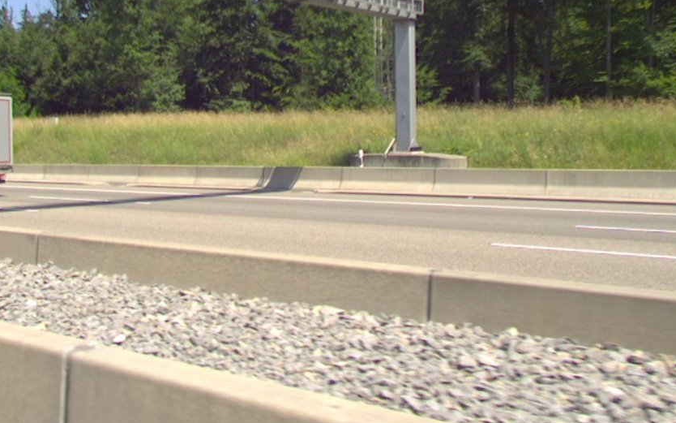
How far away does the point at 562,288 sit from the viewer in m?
8.74

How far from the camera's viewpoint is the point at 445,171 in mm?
25863

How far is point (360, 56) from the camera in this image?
54006mm

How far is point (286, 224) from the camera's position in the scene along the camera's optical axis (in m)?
16.3

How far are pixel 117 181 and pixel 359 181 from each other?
1263cm

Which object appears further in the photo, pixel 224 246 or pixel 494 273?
pixel 224 246

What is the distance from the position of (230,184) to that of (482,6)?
31.9m

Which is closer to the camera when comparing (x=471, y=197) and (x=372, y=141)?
(x=471, y=197)

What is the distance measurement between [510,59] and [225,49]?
26.0 meters

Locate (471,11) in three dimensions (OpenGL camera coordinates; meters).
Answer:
(9.10, 13.45, -56.76)

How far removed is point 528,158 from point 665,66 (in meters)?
33.8

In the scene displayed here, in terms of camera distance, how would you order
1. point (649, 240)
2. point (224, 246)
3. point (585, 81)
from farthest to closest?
point (585, 81) → point (649, 240) → point (224, 246)

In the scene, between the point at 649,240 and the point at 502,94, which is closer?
the point at 649,240

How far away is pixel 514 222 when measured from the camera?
1708 cm

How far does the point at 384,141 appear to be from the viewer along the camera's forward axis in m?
32.9

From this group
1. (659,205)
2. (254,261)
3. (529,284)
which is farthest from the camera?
(659,205)

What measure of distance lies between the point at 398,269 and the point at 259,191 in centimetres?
1976

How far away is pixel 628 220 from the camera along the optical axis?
17.3 m

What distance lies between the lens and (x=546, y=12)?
6021 centimetres

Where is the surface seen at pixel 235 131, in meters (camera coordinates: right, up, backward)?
(-5.28, 3.96, -40.83)

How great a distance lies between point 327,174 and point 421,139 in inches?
233

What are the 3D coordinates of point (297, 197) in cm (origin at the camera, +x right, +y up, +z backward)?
(-137, 45, -2638)

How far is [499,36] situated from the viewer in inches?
2543
